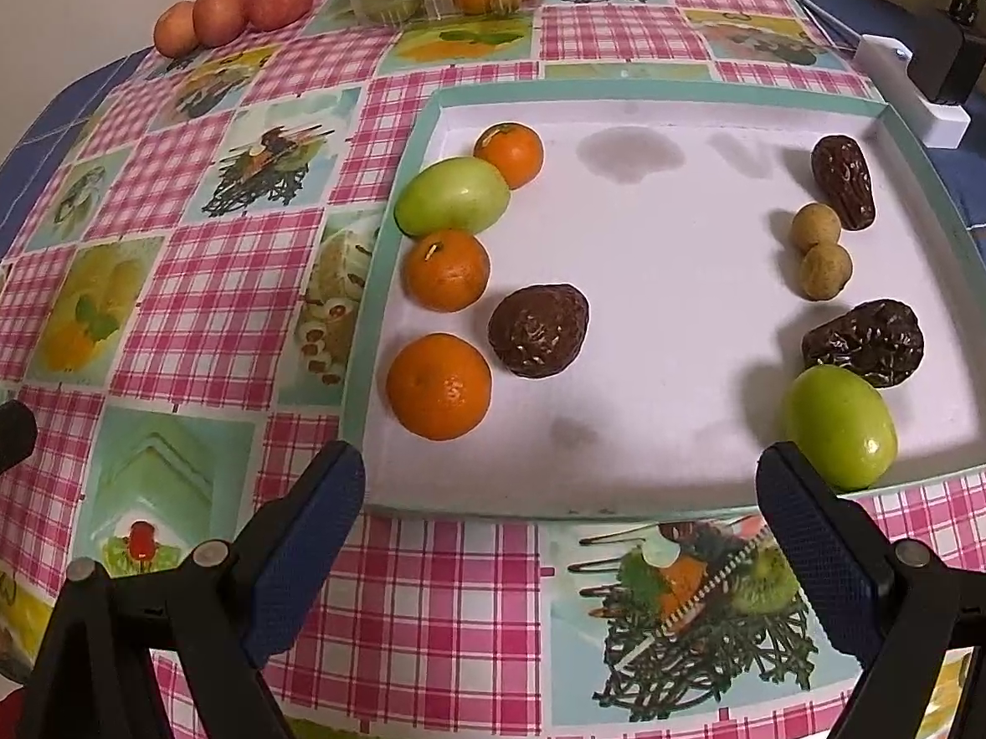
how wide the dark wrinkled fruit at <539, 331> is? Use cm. Something like 3.8 cm.
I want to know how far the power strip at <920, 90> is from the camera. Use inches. Approximately 11.6 in.
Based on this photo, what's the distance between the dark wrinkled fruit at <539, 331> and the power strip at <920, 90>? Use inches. Close to 13.7 in.
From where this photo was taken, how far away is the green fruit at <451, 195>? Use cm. It's roughly 22.5 cm from the lens.
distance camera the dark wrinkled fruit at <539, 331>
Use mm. It's 192 mm away.
